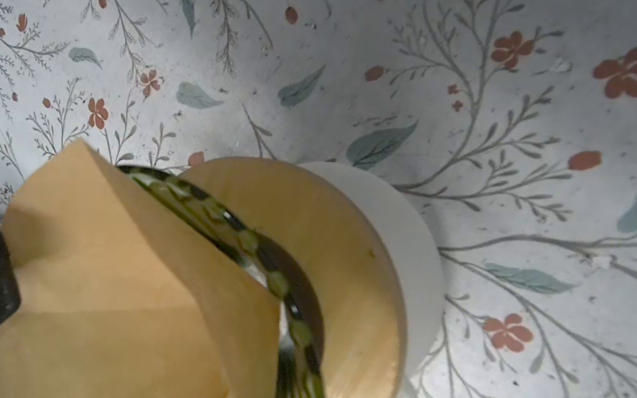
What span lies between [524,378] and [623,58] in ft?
0.38

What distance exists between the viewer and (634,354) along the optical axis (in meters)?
0.21

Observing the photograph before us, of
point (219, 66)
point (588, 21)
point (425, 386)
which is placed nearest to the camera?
point (588, 21)

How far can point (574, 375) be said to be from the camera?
21.7 cm

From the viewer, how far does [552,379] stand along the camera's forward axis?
219 mm

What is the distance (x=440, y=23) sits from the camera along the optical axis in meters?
0.23

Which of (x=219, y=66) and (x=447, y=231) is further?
(x=219, y=66)

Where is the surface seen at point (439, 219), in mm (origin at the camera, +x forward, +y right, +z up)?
(229, 47, -9)

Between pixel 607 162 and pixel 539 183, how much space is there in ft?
0.07

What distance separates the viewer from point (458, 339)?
22.9 cm

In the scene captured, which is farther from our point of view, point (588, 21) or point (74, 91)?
point (74, 91)

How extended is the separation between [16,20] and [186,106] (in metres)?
0.17

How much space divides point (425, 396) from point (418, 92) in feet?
0.41

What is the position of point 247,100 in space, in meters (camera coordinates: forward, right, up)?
(0.256, -0.039, 0.048)

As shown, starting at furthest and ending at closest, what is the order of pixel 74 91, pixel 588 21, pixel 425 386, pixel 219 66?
pixel 74 91
pixel 219 66
pixel 425 386
pixel 588 21

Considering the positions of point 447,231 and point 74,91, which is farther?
point 74,91

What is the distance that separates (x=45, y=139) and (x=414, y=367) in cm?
26.8

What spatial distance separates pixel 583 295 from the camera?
0.707 feet

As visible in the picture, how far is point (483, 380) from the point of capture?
22.7 centimetres

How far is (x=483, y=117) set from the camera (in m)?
0.22

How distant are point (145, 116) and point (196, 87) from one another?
1.51 inches

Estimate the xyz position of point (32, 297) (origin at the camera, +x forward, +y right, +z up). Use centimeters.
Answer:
(10.6, -7.1, -2.3)

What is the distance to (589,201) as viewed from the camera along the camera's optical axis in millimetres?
214
